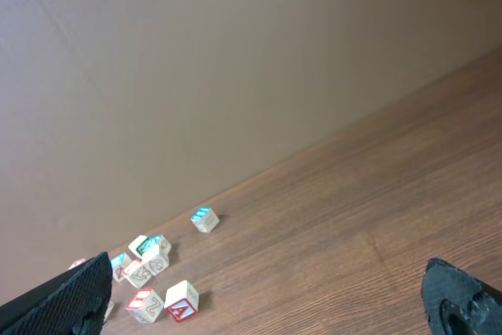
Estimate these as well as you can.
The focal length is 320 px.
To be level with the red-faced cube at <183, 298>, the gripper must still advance 7.9 in.
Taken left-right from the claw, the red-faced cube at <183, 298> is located 3.9 in to the left.
